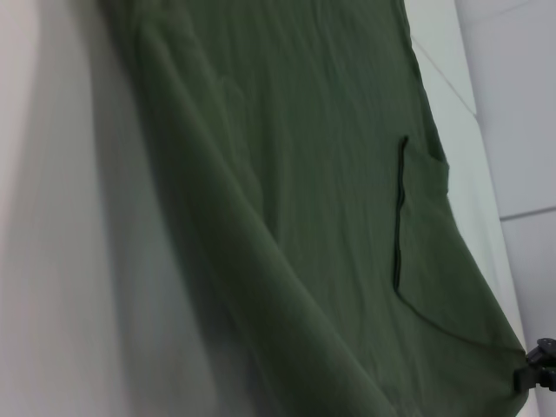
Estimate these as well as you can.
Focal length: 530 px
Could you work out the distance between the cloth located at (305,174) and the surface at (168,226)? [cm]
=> 14.4
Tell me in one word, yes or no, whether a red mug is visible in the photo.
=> No
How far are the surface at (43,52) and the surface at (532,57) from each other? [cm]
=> 93.2
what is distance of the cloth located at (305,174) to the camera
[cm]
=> 36.1
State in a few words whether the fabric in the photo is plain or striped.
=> Plain, without stripes
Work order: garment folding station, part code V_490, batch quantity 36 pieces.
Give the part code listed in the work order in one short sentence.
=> The part code listed is V_490.
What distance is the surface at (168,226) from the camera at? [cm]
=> 24.0
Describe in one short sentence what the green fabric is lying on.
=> The green fabric is lying on a white surface.
